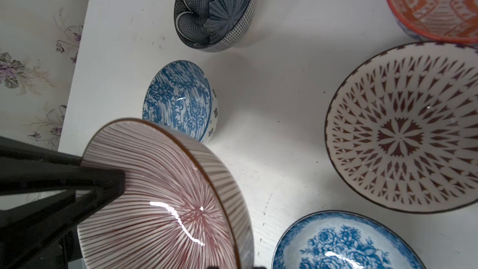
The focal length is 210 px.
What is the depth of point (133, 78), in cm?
39.1
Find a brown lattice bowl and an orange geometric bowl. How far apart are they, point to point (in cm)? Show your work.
Brown lattice bowl: pixel (426, 129), depth ~ 17.8 cm
Orange geometric bowl: pixel (459, 0), depth ~ 17.8 cm
Offset in the image plane ~ 10.4 cm
Depth offset = 17.8 - 17.8 = 0.0 cm
Distance = sqrt(offset in the image plane**2 + depth offset**2) = sqrt(10.4**2 + 0.0**2) = 10.4 cm
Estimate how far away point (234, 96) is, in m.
0.285
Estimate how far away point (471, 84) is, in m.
0.148
